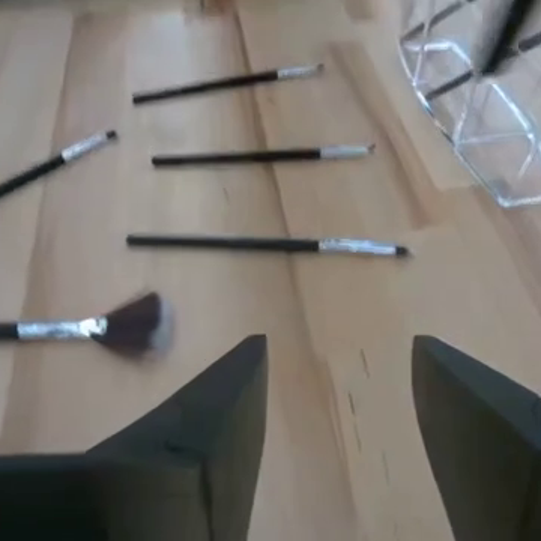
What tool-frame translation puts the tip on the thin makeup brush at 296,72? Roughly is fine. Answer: 1 cm to the left, 7 cm up and 29 cm forward
